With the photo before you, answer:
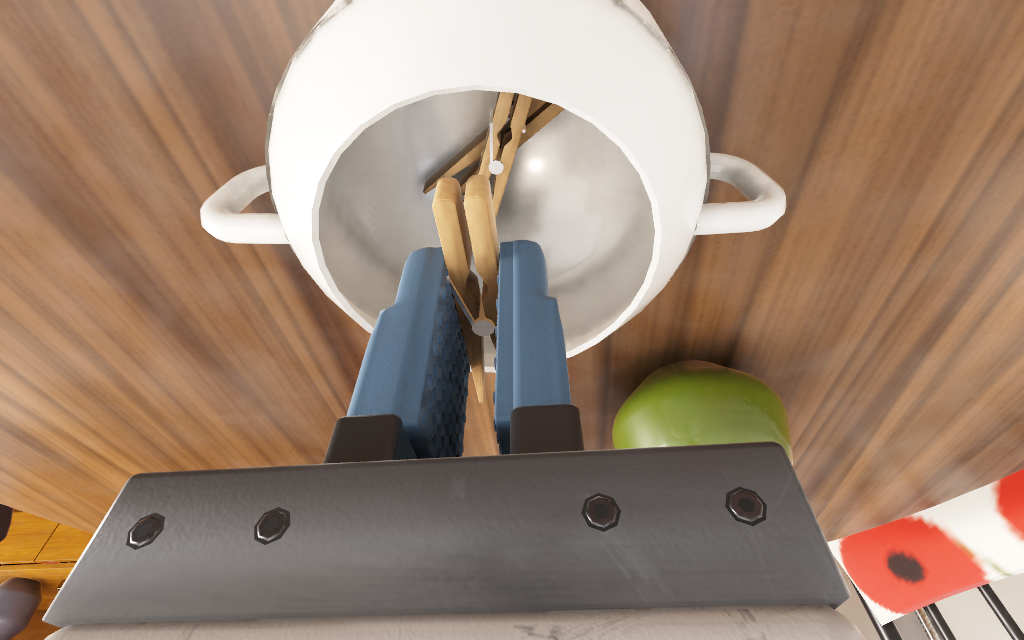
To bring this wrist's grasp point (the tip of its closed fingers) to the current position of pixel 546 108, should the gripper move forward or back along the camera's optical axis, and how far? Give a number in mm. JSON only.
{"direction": "forward", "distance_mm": 55}

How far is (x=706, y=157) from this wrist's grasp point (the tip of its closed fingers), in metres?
0.084

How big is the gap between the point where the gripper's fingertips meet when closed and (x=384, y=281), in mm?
92

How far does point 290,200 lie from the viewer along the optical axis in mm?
137

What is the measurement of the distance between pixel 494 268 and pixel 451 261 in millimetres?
10

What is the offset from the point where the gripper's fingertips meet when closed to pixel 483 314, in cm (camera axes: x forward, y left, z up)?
(-0.6, 0.0, -0.4)

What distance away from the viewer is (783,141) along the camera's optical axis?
20.9cm

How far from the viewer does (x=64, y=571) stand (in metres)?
1.732

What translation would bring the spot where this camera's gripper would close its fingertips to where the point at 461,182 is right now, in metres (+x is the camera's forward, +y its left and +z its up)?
(0.081, 0.015, 0.055)

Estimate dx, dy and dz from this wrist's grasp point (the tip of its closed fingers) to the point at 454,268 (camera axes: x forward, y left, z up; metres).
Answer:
(-0.018, 0.006, 0.007)

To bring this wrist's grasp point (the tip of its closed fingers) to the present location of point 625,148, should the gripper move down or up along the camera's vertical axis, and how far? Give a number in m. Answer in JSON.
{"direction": "up", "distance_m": 0.037}

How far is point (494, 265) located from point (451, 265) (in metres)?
0.010

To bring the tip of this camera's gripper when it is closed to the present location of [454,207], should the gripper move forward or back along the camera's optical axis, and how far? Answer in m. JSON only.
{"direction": "back", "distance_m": 0.030}

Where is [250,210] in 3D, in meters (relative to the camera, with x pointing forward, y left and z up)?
(0.233, 0.128, 0.054)

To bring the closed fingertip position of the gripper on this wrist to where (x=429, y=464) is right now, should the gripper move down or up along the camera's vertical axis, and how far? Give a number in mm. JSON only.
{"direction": "down", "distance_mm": 26}

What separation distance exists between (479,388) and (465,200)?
64 millimetres

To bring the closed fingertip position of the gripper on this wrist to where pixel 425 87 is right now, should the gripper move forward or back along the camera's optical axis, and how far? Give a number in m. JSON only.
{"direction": "back", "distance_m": 0.024}

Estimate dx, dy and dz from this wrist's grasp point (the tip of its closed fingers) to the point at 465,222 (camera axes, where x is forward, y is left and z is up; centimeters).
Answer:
(-1.9, 0.3, 1.7)

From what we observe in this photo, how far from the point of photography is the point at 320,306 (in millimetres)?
278

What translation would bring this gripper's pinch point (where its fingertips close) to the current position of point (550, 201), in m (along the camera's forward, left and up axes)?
(0.093, -0.026, 0.050)
